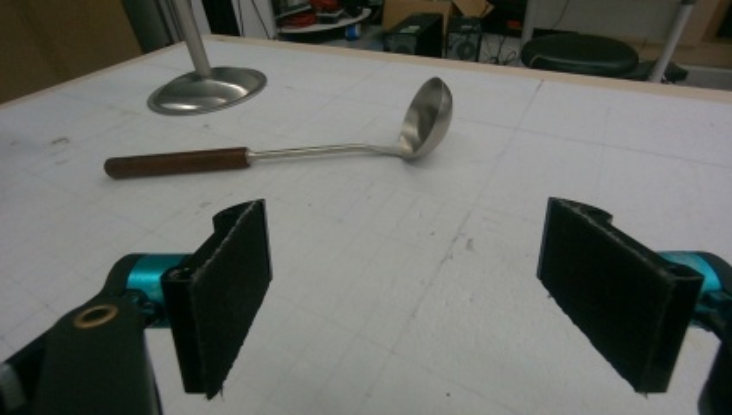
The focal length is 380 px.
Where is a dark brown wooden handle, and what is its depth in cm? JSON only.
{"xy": [225, 159], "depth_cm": 32.0}
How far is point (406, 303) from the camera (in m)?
0.206
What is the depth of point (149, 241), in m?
0.261
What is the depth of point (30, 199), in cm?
31.4
